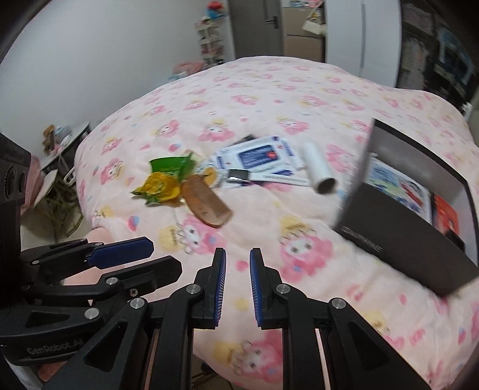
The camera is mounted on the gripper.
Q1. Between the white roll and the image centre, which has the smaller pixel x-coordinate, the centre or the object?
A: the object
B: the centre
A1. B

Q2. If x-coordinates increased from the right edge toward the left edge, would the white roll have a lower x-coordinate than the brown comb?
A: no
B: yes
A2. B

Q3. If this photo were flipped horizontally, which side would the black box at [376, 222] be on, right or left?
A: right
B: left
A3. B

